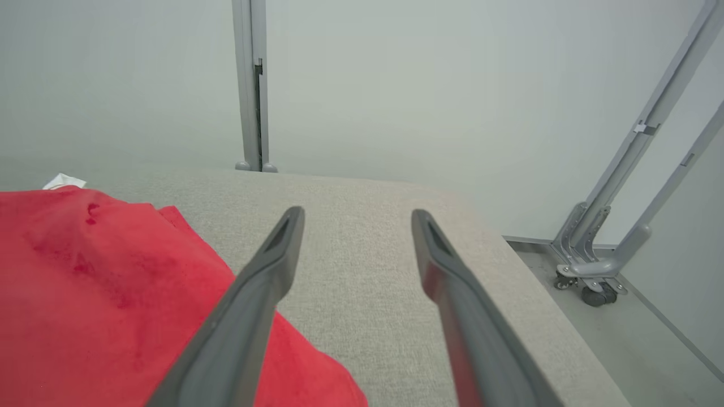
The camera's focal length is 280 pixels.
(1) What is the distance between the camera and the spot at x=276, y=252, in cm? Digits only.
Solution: 8.3
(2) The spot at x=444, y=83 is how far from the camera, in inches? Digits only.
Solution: 26.3
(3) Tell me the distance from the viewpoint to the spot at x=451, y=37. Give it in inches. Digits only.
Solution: 24.2
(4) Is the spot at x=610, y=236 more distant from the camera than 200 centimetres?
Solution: No
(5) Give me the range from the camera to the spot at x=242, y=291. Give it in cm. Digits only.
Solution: 7.1
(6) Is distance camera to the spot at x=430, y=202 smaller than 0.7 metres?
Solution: Yes
